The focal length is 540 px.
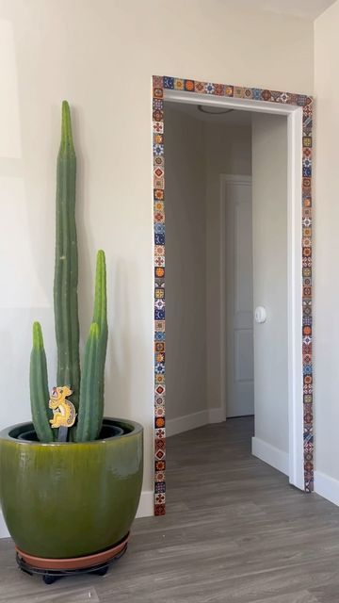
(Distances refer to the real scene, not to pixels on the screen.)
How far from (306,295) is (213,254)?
69.4 inches

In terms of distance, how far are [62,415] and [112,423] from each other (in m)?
0.34

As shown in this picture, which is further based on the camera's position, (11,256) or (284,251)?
(284,251)

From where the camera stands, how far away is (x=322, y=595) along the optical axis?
1944 millimetres

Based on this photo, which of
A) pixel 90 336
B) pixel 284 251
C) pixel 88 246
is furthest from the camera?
pixel 284 251

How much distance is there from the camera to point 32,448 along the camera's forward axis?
6.46 feet

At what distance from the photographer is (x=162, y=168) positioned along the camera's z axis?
261 cm

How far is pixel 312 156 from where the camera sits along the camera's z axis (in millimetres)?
2898

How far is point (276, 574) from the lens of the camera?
2.10 meters

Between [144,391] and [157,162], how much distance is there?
3.65 ft

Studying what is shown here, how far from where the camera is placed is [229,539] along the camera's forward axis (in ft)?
7.82

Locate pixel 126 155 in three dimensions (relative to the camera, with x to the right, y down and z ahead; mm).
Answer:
(-205, -695, 2562)

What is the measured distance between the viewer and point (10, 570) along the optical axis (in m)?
2.15

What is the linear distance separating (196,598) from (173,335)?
2393 mm

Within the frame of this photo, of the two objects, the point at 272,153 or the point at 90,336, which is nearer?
the point at 90,336

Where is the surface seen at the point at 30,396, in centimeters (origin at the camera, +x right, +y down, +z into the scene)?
(-57, 39, 219)

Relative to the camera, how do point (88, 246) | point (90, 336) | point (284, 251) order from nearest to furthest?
point (90, 336)
point (88, 246)
point (284, 251)

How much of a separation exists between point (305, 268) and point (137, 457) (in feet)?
4.57

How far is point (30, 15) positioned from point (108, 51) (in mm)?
371

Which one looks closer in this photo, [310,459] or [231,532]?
[231,532]

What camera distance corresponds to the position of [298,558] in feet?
7.27

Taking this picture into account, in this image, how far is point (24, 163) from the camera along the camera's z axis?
2410 mm

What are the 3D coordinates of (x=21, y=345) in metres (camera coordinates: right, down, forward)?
(-0.67, 0.20, 2.41)
